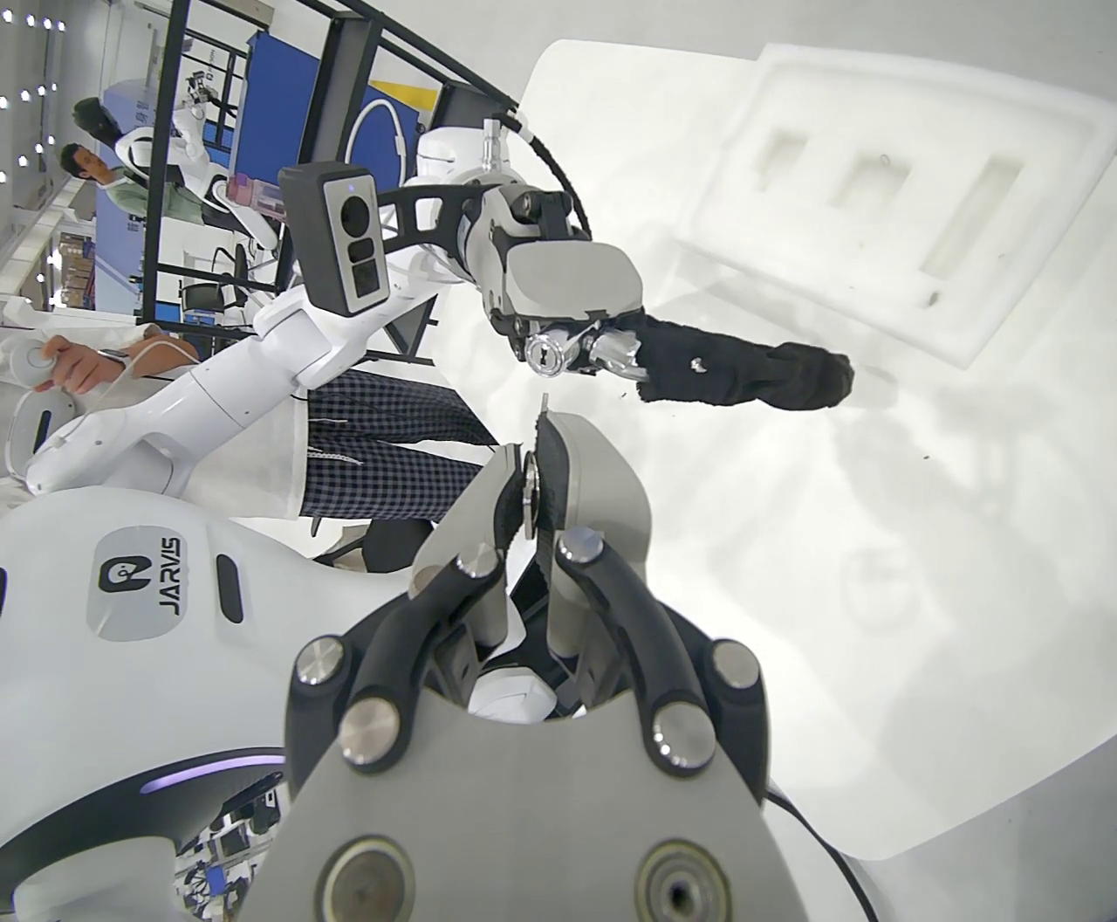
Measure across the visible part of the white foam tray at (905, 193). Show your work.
True span ~ 20.8 cm
Edge pixels: (843, 312), (951, 64)
Span in pixels = sqrt((951 - 843)**2 + (312 - 64)**2) = 270 px
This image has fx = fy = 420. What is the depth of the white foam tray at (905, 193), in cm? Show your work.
Depth = focal length * true span / span in pixels = 420 * 20.8 / 270 = 32.4 cm
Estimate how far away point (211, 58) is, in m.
2.09
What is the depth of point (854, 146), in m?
0.34
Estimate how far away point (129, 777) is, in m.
0.23
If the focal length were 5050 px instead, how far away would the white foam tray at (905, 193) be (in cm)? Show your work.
Depth = focal length * true span / span in pixels = 5050 * 20.8 / 270 = 389.0 cm
